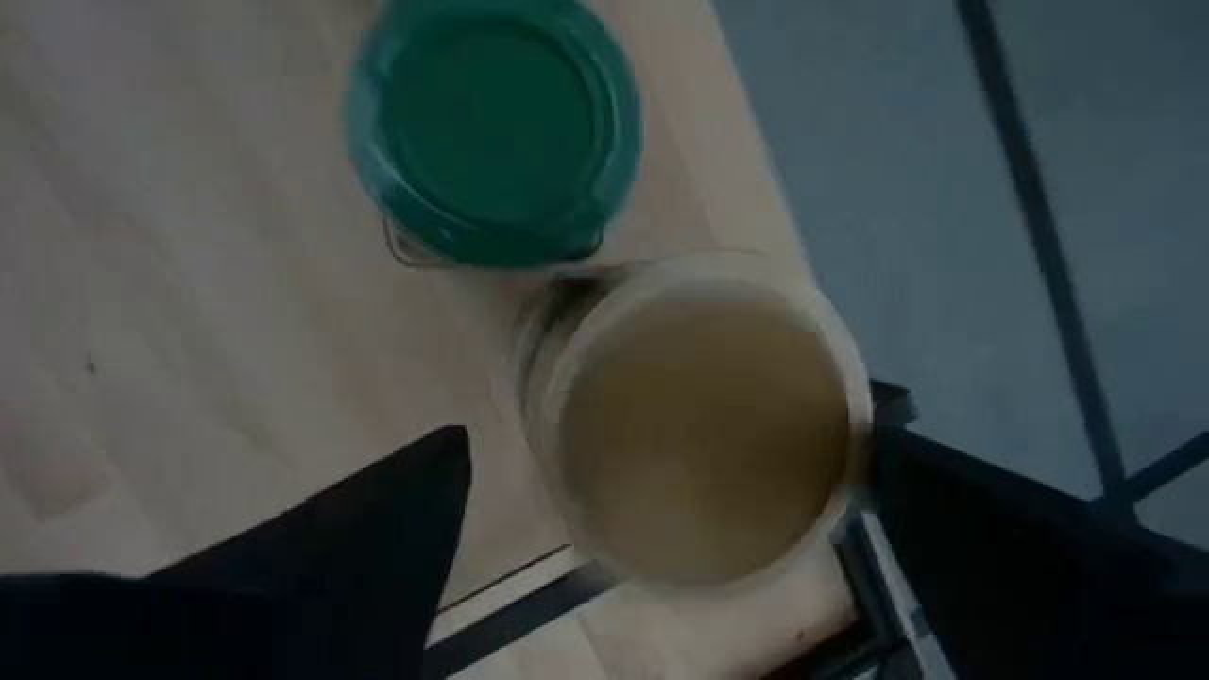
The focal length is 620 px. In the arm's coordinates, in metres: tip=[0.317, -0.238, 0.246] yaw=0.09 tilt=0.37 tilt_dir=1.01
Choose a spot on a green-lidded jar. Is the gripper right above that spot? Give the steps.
Green-lidded jar: at (493, 129)
Where the gripper would land: (669, 447)
Offset right in the picture ≈ -0.030 m
Offset up in the picture ≈ 0.052 m
Picture right, in the arm's axes = (cos(yaw), sin(yaw)) = (cos(0.09), sin(0.09)) = (0.996, 0.090)
Picture up, in the arm's axes = (-sin(yaw), cos(yaw)) = (-0.090, 0.996)
Move = offset right × picture right + offset up × picture up = -0.030 × (0.996, 0.090) + 0.052 × (-0.090, 0.996) = (-0.035, 0.049) m
New position = tip + move = (0.317, -0.238) + (-0.035, 0.049) = (0.282, -0.189) m
Length of the move = √((-0.035)² + 0.049²) = 0.060 m
Lined up (within 0.02 m)? 0.060 ≥ 0.02, so no
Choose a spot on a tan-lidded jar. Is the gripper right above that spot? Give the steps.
Tan-lidded jar: at (690, 410)
Where the gripper would land: (669, 447)
Offset right in the picture ≈ 0.002 m
Offset up in the picture ≈ 0.008 m
Picture right, in the arm's axes = (cos(yaw), sin(yaw)) = (cos(0.09), sin(0.09)) = (0.996, 0.090)
Picture up, in the arm's axes = (-sin(yaw), cos(yaw)) = (-0.090, 0.996)
Move = offset right × picture right + offset up × picture up = 0.002 × (0.996, 0.090) + 0.008 × (-0.090, 0.996) = (0.001, 0.008) m
New position = tip + move = (0.317, -0.238) + (0.001, 0.008) = (0.318, -0.230) m
Length of the move = √(0.001² + 0.008²) = 0.008 m
Lined up (within 0.02 m)? 0.008 < 0.02, so yes
